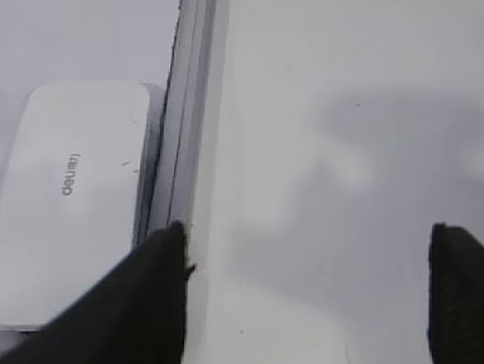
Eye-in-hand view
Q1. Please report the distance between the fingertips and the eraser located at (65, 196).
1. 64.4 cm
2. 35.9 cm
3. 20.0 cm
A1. 3

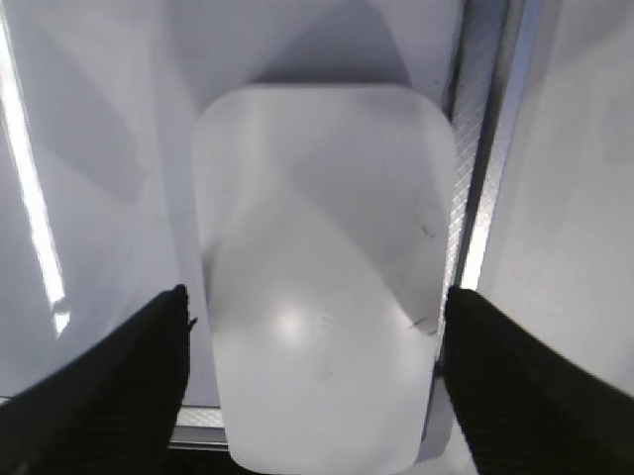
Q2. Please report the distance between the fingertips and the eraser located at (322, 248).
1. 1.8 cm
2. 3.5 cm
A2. 1

